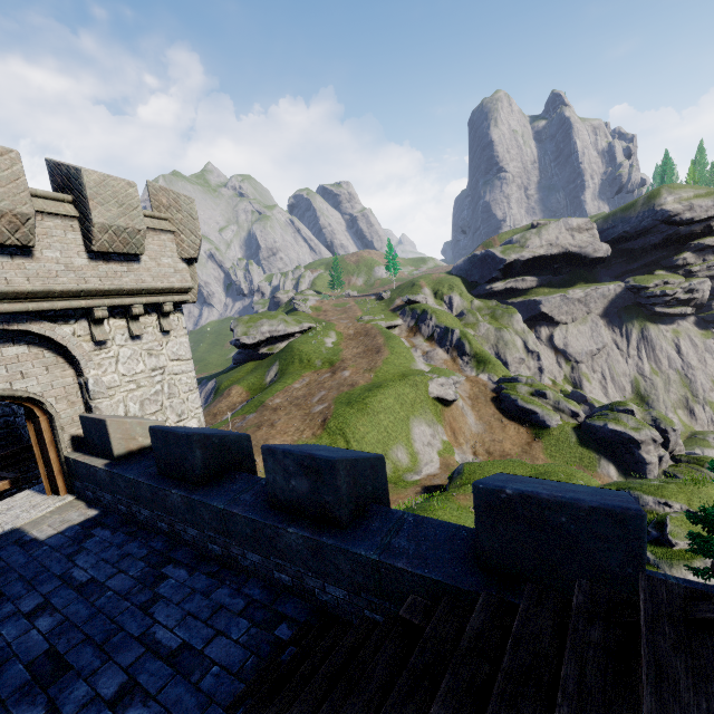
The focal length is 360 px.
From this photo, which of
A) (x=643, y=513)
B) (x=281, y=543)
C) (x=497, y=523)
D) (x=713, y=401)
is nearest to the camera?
(x=643, y=513)

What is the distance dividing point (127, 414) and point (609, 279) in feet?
282

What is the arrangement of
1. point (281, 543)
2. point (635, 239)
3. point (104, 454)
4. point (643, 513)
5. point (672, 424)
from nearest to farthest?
point (643, 513) < point (281, 543) < point (104, 454) < point (672, 424) < point (635, 239)

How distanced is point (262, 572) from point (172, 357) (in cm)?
810

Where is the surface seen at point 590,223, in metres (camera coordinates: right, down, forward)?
(42.84, -24.44, 65.44)

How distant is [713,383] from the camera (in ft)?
197

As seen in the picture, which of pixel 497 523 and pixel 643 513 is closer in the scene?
pixel 643 513

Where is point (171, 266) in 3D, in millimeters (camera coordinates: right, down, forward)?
(-5610, -2746, 10781)

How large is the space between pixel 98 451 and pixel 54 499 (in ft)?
6.37

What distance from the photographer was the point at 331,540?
4.41 m

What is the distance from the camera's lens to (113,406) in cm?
948

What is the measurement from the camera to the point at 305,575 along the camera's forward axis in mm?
4730

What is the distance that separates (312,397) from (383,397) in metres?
7.97

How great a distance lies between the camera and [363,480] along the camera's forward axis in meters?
4.94

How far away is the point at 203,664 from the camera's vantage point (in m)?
4.14

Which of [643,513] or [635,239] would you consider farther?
[635,239]

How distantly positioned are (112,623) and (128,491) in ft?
8.78

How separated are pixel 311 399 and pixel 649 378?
60049 millimetres

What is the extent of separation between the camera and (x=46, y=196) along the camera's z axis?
7.89 metres

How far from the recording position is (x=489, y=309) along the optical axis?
64.8 m

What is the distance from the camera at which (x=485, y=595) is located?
2.92m

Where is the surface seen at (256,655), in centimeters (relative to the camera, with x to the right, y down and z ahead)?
(-118, 349, 418)

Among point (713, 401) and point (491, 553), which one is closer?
point (491, 553)
